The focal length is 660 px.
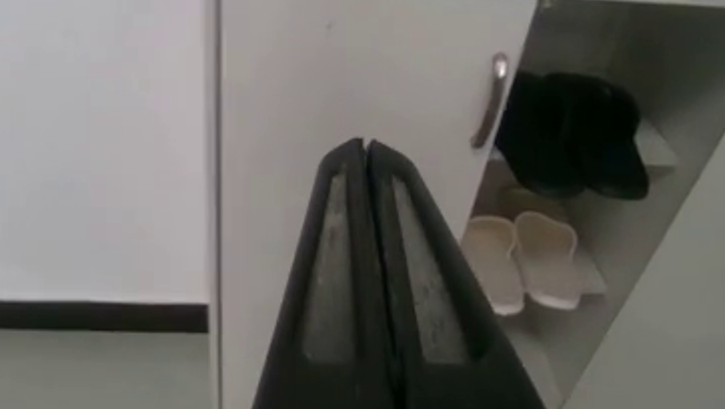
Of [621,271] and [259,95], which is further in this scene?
[621,271]

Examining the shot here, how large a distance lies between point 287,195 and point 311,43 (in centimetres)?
10.1

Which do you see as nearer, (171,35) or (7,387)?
(171,35)

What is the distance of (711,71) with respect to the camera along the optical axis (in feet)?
1.48

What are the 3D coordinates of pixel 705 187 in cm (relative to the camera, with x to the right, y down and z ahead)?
(22.4, -1.1, 44.9)

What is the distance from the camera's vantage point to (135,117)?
559 mm

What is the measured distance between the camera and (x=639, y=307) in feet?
1.71

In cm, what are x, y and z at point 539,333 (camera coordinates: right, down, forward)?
(18.2, 13.4, 70.5)

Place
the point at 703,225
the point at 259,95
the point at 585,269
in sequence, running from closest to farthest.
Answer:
the point at 259,95 → the point at 703,225 → the point at 585,269

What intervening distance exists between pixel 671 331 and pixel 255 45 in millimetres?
383

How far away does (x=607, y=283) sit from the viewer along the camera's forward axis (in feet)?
1.86

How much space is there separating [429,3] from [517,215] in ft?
1.07

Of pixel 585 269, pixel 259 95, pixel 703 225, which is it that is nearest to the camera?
pixel 259 95

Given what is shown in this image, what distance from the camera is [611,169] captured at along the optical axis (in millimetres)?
450

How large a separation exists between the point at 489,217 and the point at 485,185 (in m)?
0.06

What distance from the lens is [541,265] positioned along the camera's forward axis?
57.3 centimetres

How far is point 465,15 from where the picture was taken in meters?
0.34

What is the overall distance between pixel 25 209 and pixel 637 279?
54.2cm

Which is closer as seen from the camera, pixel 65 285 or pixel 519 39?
pixel 519 39

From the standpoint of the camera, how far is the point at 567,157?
1.493ft

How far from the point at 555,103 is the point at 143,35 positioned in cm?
32.1

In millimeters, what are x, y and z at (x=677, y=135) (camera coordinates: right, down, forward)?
(224, -50, 487)

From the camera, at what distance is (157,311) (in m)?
0.71
